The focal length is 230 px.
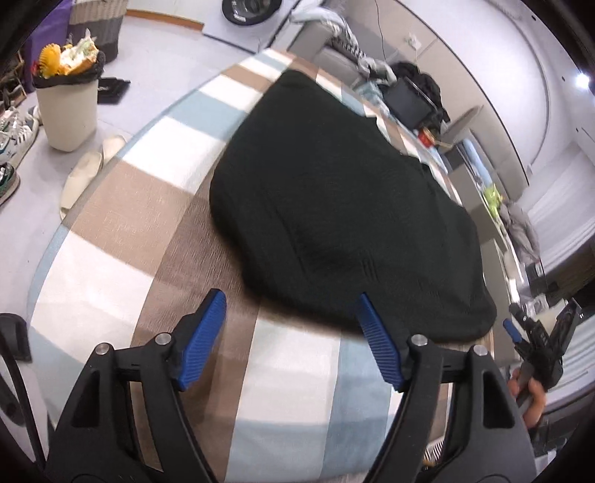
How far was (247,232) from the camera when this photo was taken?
0.135m

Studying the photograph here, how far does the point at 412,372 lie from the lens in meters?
0.057

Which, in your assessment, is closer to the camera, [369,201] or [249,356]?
[249,356]

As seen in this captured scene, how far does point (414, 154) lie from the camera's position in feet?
1.620

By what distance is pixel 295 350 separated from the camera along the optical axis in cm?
12.6

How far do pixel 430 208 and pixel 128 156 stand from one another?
361mm

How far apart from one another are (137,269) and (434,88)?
7.736 ft

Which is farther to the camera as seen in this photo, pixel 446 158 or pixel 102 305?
pixel 446 158

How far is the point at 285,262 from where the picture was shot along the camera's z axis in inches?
5.48

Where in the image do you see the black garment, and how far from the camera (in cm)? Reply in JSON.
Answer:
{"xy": [335, 208], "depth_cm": 18.1}

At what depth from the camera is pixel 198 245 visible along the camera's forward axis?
128 mm

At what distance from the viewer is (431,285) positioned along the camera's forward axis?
0.692ft

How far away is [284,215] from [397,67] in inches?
90.14

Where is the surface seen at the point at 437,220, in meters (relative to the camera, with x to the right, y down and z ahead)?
(0.216, -0.022, 0.290)

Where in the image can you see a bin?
(67, 112)

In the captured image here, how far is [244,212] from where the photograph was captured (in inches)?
5.55

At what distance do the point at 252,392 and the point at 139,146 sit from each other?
178 millimetres

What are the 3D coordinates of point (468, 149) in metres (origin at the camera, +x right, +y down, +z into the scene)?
(2.005, -0.968, 1.887)
